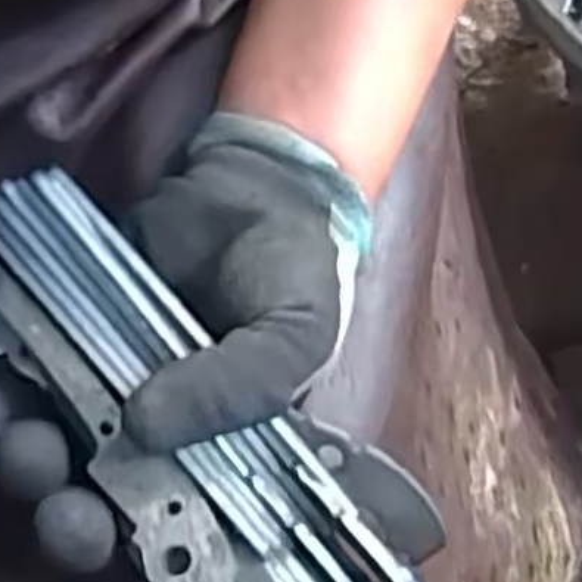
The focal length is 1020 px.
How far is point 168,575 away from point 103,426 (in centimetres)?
4.7

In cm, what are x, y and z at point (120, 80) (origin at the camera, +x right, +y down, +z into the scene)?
(-6.1, -7.5, 36.2)

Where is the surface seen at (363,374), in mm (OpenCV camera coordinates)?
(26, 30, 365)

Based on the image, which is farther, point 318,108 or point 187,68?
point 187,68

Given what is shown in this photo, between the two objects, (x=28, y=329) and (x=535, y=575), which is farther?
(x=535, y=575)

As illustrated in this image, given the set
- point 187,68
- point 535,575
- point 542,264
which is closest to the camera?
point 187,68

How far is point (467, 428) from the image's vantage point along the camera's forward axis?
1.577 ft

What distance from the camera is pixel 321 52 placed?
0.34 m

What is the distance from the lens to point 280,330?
0.969ft

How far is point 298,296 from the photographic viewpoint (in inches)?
11.96

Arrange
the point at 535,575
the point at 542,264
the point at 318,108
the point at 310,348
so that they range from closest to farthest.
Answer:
the point at 310,348 < the point at 318,108 < the point at 535,575 < the point at 542,264

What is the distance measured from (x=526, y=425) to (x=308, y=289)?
0.966 ft

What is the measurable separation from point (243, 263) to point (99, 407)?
0.06m

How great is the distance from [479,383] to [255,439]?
0.744ft

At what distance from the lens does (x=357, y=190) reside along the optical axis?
0.34 m

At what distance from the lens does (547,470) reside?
56.3 centimetres

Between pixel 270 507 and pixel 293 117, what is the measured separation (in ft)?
0.42

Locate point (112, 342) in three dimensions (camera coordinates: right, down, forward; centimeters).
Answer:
(-5.4, 1.5, 31.0)

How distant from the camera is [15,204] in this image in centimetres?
31.6

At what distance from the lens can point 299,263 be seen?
1.022 feet

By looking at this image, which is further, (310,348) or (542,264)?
(542,264)

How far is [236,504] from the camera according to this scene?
0.30 m
